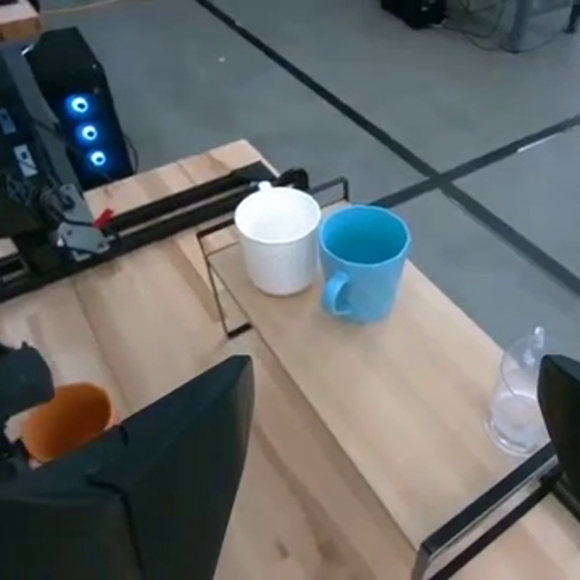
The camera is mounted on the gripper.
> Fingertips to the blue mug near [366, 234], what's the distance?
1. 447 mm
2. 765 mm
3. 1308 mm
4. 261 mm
1. 447 mm
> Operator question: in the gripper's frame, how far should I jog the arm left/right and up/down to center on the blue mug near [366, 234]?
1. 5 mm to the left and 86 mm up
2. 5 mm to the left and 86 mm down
2. 5 mm to the left and 86 mm down
